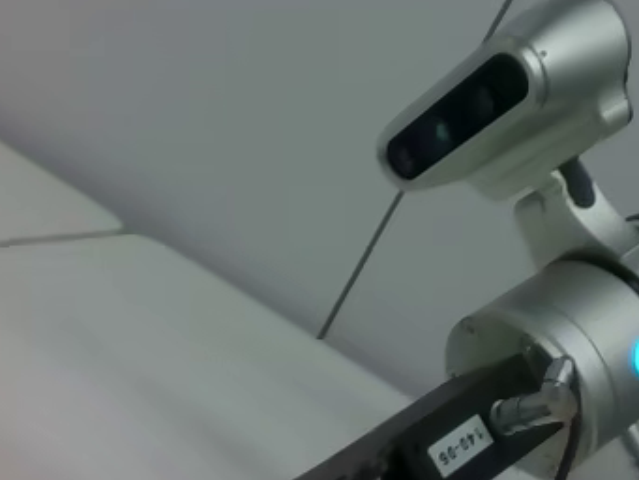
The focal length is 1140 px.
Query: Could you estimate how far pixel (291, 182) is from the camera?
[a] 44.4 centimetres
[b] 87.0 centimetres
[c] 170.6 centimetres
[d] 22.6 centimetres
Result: [b] 87.0 centimetres
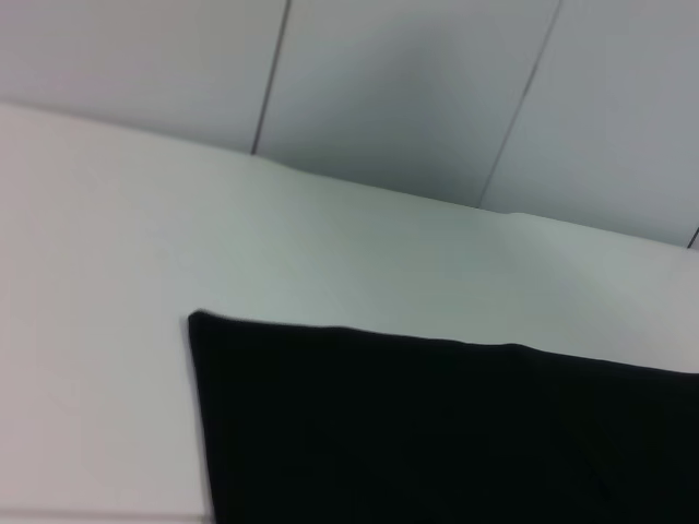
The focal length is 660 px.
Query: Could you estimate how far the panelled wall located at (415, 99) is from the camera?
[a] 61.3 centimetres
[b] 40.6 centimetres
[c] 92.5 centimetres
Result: [c] 92.5 centimetres
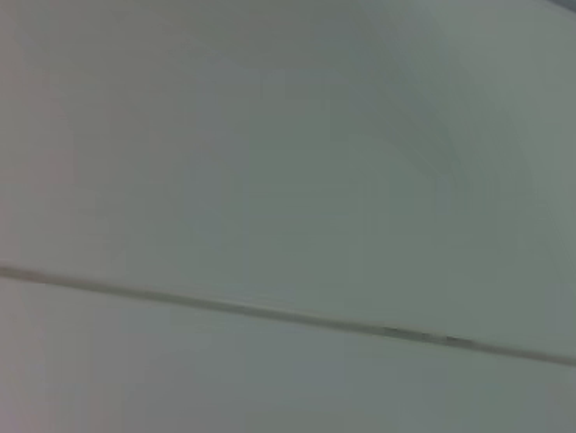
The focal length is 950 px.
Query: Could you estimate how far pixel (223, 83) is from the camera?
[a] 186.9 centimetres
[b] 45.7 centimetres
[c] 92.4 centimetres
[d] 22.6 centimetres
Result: [b] 45.7 centimetres
